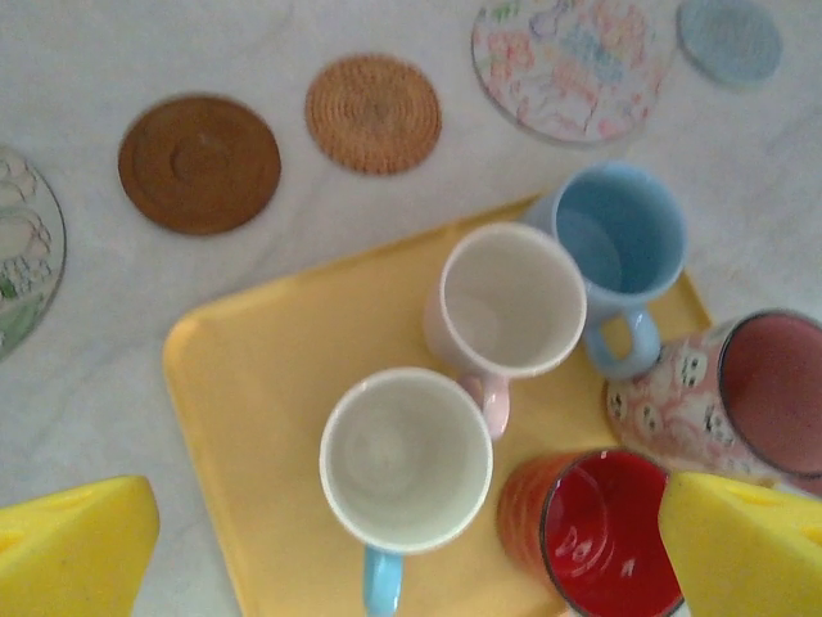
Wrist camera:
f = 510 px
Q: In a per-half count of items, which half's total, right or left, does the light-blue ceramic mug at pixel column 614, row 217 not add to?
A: left
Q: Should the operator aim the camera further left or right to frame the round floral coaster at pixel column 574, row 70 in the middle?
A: right
